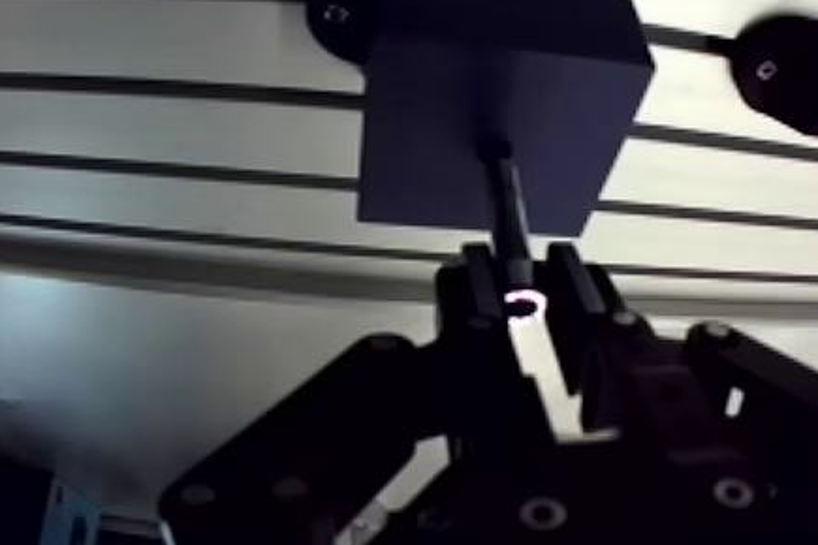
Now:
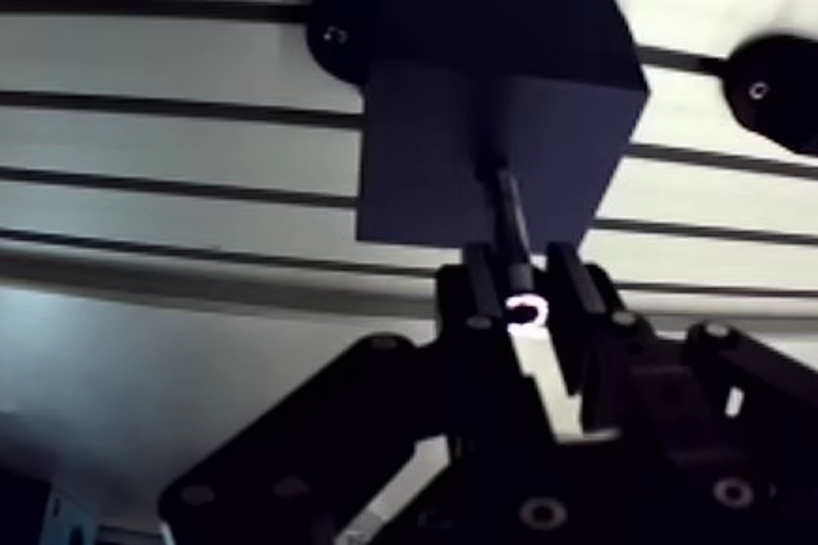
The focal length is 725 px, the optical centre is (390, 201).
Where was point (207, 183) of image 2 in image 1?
[209, 165]
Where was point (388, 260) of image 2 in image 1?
[391, 243]
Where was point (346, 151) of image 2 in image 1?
[348, 132]
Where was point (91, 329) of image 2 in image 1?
[93, 316]
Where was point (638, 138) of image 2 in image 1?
[642, 118]
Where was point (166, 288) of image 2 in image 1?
[167, 273]
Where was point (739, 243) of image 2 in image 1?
[746, 227]
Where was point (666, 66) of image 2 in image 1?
[672, 46]
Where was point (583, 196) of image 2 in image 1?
[586, 181]
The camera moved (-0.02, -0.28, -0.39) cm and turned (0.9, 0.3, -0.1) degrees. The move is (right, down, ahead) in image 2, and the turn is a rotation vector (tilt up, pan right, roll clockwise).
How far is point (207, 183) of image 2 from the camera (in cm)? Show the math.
Same point in image 1: (209, 165)
Lens distortion: small
With the camera's turn undone = (209, 165) rotated by (-0.9, -0.3, 0.1) degrees = (205, 176)
Parallax in y = 176 - 183 = -7 px, too small to triangulate
Depth: about 32.7 cm
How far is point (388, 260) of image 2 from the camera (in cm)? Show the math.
Same point in image 1: (391, 243)
Lens distortion: small
With the camera's turn undone = (391, 243) rotated by (-0.9, -0.3, 0.1) degrees = (387, 254)
Parallax in y = 254 - 260 = -6 px, too small to triangulate
Depth: about 35.9 cm
